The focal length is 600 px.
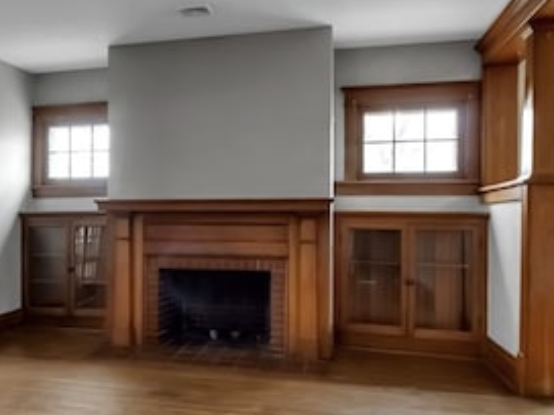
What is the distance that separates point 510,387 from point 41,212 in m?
4.42

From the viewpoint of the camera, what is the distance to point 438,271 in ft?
18.2

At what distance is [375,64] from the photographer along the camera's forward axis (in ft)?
18.6

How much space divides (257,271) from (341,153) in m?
1.36

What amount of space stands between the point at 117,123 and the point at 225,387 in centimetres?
259

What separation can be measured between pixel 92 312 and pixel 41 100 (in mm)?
2306

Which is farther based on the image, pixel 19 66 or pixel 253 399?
pixel 19 66

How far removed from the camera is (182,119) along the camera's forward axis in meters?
5.21

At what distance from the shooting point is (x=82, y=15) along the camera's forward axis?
439 cm

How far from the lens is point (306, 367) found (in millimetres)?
4746

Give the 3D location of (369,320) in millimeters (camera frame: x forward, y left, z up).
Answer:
(5614, -783, -1031)

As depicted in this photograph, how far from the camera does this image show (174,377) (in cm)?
426

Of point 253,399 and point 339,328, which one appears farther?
point 339,328

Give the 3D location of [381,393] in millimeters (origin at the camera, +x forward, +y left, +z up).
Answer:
(4143, -662, -1251)

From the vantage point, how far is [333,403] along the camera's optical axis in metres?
3.83

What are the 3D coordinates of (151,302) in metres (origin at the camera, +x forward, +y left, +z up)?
(5.24, 1.14, -0.86)

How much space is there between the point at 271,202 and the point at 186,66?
4.64 ft

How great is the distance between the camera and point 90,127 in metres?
6.07

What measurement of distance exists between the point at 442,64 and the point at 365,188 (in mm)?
1229

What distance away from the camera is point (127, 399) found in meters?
3.65

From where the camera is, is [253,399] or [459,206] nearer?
[253,399]
